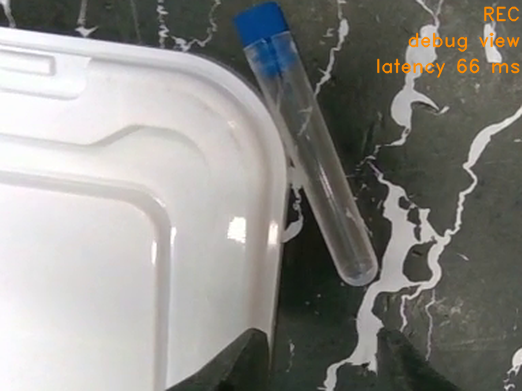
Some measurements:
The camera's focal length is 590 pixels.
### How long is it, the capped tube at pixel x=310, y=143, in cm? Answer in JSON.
{"value_cm": 8.7}

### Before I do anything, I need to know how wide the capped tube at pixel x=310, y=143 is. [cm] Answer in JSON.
{"value_cm": 1.3}

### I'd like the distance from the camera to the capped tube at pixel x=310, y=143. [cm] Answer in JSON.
{"value_cm": 17.6}

